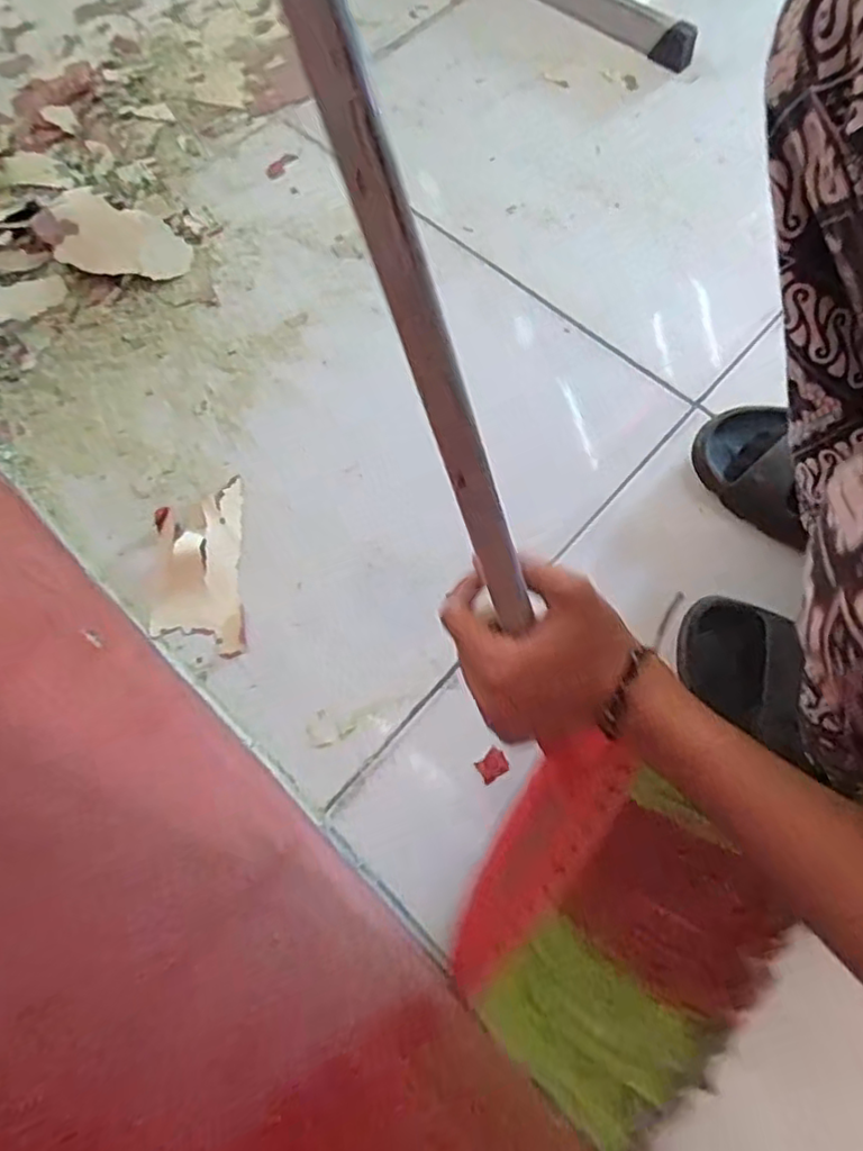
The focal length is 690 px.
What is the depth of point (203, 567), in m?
0.565
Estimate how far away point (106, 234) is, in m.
0.692
